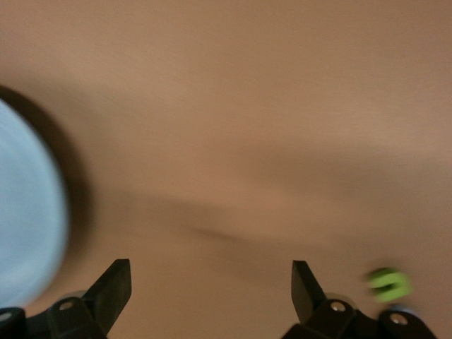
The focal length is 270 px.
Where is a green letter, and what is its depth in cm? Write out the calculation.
Location: (390, 284)
Endpoints: (370, 289), (407, 277)
Apparent size = sqrt((407 - 370)^2 + (289 - 277)^2) = 39 px
True size: about 3.2 cm
Distance = focal length * true size / apparent size = 270 * 3.2 / 39 = 22.2 cm
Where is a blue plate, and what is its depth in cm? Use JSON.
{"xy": [28, 227], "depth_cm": 22.8}
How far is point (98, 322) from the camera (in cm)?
11.2
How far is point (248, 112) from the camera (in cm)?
20.8
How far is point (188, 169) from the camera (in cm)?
21.8
